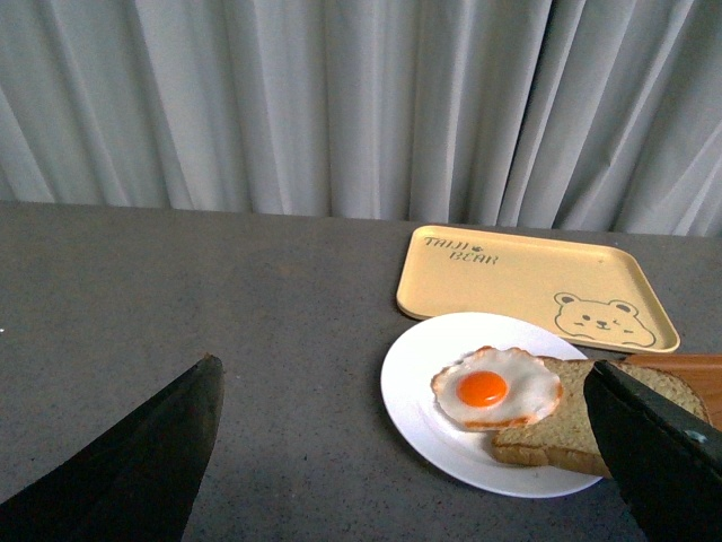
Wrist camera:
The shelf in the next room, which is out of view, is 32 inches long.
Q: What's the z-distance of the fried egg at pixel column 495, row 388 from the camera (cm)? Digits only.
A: 38.7
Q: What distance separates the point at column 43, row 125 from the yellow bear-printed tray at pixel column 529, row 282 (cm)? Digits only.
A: 75.0
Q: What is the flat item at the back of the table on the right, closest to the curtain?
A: A pale yellow tray
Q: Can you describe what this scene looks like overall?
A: A dark tabletop stands in front of a pale grey curtain, with food and a tray gathered on the right side. Two black gripper fingers reach in from the lower left and lower right. The left part of the table is mostly empty.
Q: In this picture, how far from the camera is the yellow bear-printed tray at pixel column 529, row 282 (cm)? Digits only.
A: 58.0
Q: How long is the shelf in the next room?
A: The shelf in the next room is 32 inches long.
